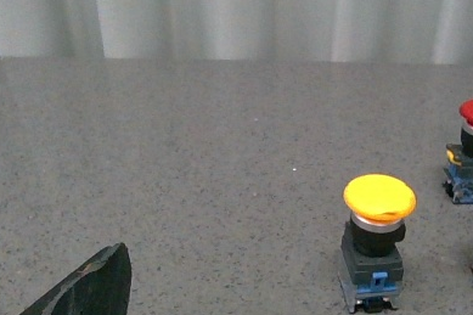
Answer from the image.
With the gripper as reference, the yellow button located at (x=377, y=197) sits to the right.
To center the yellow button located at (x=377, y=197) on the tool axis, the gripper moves 43 millimeters to the right and 82 millimeters down.
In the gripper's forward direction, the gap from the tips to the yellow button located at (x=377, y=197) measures 132 millimeters.
